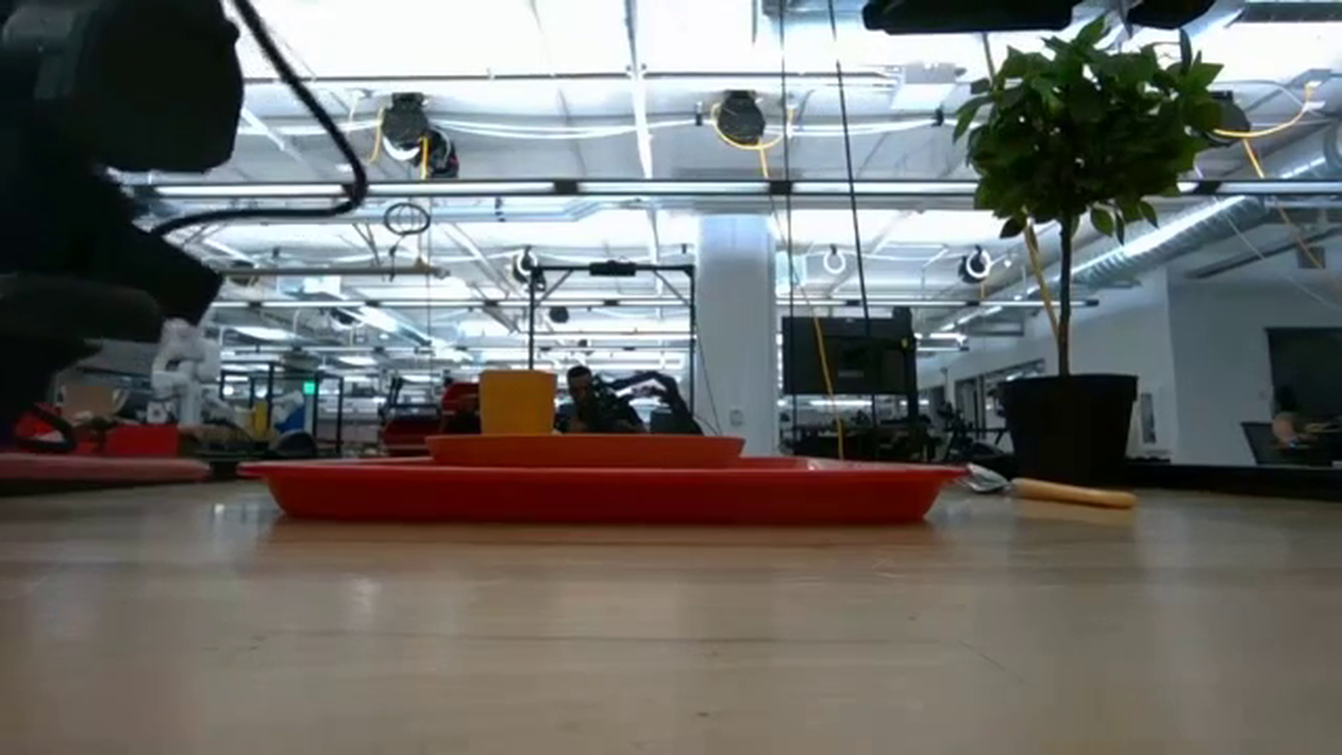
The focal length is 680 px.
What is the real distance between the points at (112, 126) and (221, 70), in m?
0.047
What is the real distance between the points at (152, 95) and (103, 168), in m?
0.089
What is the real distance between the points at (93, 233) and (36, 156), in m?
0.036
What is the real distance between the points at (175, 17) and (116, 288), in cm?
10.7
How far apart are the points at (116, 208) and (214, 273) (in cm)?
5.1
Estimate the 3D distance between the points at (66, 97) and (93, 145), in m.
0.051
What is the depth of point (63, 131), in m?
0.299
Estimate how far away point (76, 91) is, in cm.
25.8
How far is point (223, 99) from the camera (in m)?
0.283
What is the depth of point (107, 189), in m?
0.316
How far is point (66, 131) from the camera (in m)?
0.298
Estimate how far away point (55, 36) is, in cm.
25.2
